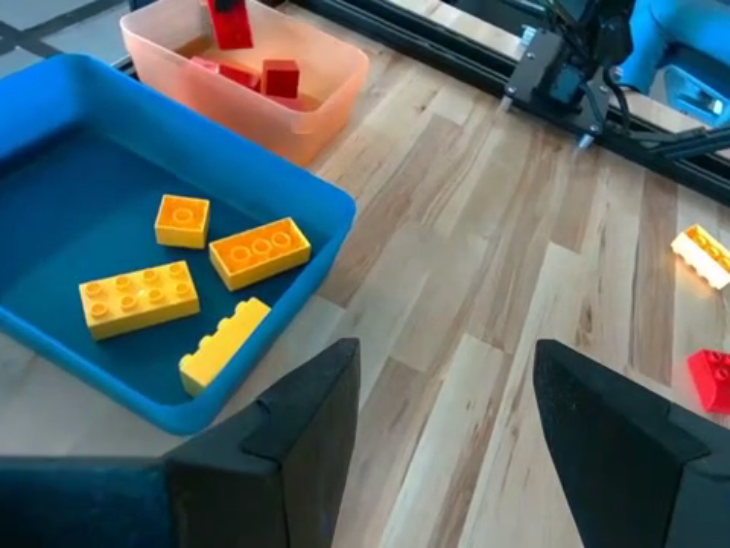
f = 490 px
Taking the red block at (x=714, y=366) as reference, the blue bin at (x=58, y=151) appears on the left side in the photo.
Vertical direction of the blue bin at (x=58, y=151) from the red block at (x=714, y=366) in the frame: up
